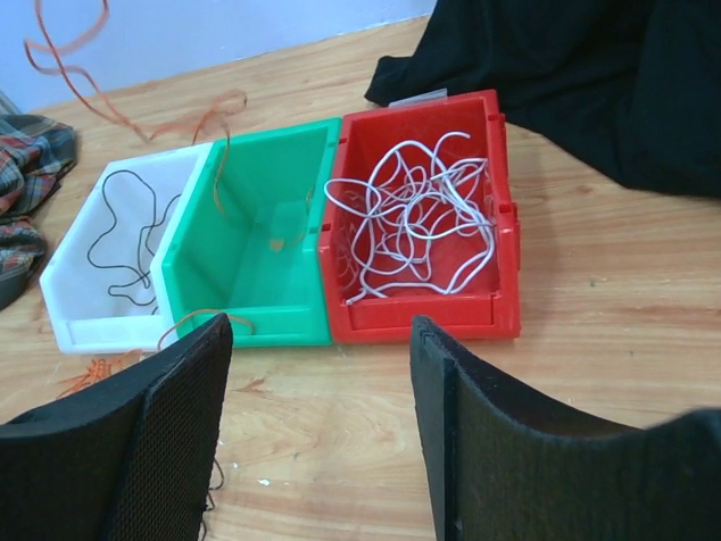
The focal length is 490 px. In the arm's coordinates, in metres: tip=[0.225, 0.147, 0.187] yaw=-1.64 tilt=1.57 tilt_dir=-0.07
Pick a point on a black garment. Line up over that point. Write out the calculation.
Black garment: pixel (624, 74)
Spot straight below the gripper: (428, 492)
Error right in the image: about 0.211 m
Error up in the image: about 0.312 m
Image right, in the arm's axes = (cos(yaw), sin(yaw)) = (cos(-1.64), sin(-1.64)) = (-0.069, -0.998)
Image up, in the arm's axes = (-sin(yaw), cos(yaw)) = (0.998, -0.069)
Move = error right * image right + error up * image up = 0.211 * (-0.069, -0.998) + 0.312 * (0.998, -0.069) = (0.297, -0.232) m
New position = tip + move = (0.225, 0.147) + (0.297, -0.232) = (0.522, -0.085) m
Distance to move = sqrt(0.297^2 + (-0.232)^2) = 0.377 m
Lined up already (within 0.02 m)? 0.377 >= 0.02, so no
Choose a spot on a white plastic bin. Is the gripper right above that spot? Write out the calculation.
White plastic bin: pixel (106, 322)
Spot straight below the gripper: (428, 492)
Error right in the image: about -0.233 m
Error up in the image: about 0.133 m
Image right, in the arm's axes = (cos(yaw), sin(yaw)) = (cos(-1.64), sin(-1.64)) = (-0.069, -0.998)
Image up, in the arm's axes = (-sin(yaw), cos(yaw)) = (0.998, -0.069)
Move = error right * image right + error up * image up = -0.233 * (-0.069, -0.998) + 0.133 * (0.998, -0.069) = (0.149, 0.223) m
New position = tip + move = (0.225, 0.147) + (0.149, 0.223) = (0.374, 0.370) m
Distance to move = sqrt(0.149^2 + 0.223^2) = 0.268 m
Lined up (within 0.02 m)? 0.268 >= 0.02, so no
